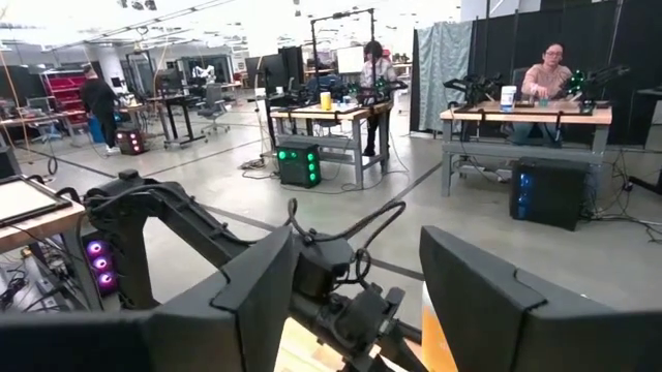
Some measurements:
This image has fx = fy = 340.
Input: is point (319, 146) further away than 2 metres from cam
(yes/no)
Output: Yes.
Input: Under 1 metre from the camera, point (600, 157)? (yes/no)
Output: No.
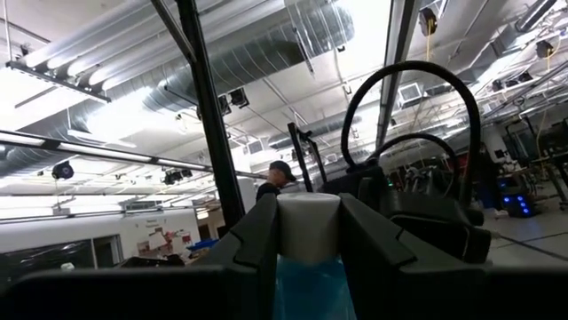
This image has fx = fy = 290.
Input: is point (523, 79) further away than 10 metres from cam
(yes/no)
Output: No.
Input: Under 2 metres from the camera, point (91, 194)? (yes/no)
Output: No.
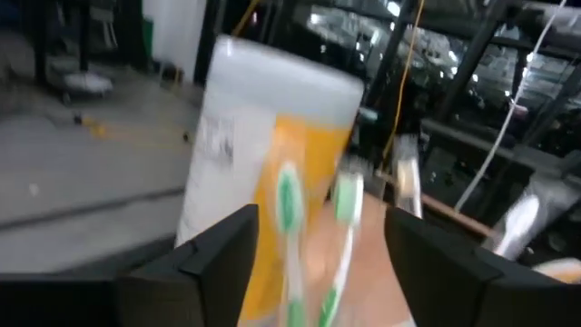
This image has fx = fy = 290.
Input: is point (145, 229) further away than 0.9 metres from cam
(yes/no)
Output: Yes.
Input: Under 1 metre from the camera, point (82, 195)? (yes/no)
Output: No.
